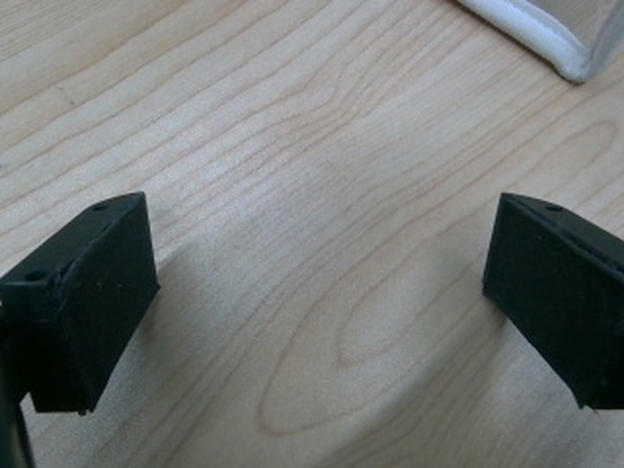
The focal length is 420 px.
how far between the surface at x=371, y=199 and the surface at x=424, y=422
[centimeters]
I'd say 5.7 cm.

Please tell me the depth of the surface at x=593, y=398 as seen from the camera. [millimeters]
About 73 mm.

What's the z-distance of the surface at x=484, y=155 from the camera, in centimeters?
Its depth is about 12.6 cm.

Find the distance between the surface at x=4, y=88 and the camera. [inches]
Roughly 5.0 in from the viewpoint.

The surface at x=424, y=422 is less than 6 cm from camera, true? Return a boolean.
False

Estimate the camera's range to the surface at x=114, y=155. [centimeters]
Estimated at 11.9 cm.

